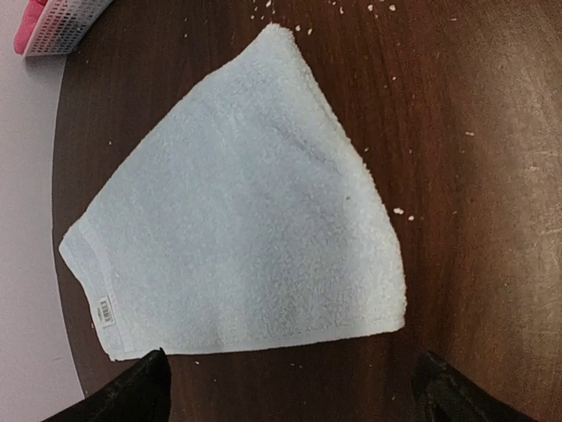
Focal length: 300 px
The axial distance from the jaws to the towel at (239, 235) is 3.5 inches.
To point right at the towel at (239, 235), I need to shift 1.2 inches to the left and 0.3 inches up.
